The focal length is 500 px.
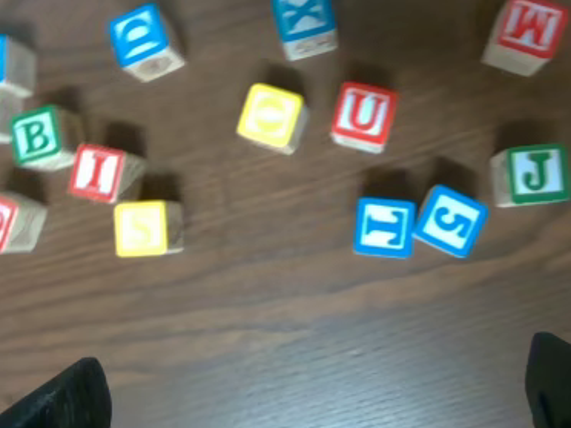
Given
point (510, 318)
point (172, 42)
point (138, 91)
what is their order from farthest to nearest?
1. point (138, 91)
2. point (172, 42)
3. point (510, 318)

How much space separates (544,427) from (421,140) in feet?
0.730

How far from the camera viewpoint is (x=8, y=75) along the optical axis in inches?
12.17

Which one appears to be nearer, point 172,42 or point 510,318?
point 510,318

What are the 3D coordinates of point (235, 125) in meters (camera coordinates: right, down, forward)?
(-0.031, -0.056, 0.312)

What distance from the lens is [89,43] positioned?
1.081ft

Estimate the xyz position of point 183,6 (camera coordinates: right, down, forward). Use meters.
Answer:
(-0.065, -0.133, 0.320)

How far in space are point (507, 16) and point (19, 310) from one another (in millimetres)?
345

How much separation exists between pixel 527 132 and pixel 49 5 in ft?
1.039

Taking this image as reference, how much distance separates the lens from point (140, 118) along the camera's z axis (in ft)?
1.056

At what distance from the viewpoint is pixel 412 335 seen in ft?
0.954

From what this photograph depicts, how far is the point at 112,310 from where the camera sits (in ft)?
1.050

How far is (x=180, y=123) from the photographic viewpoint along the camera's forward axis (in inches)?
12.51

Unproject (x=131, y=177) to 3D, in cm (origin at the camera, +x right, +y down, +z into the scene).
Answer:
(-9.3, -2.2, 30.5)

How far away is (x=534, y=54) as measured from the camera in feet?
0.841

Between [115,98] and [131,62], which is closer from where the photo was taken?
[131,62]

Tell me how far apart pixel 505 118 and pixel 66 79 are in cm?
27.9

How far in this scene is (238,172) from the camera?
311 mm

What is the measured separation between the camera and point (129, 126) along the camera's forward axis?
0.323 meters

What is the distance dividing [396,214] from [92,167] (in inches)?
6.93

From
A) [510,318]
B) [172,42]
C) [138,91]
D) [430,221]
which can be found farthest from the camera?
[138,91]

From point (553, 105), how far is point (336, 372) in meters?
0.202

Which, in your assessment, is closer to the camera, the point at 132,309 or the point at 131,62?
the point at 131,62
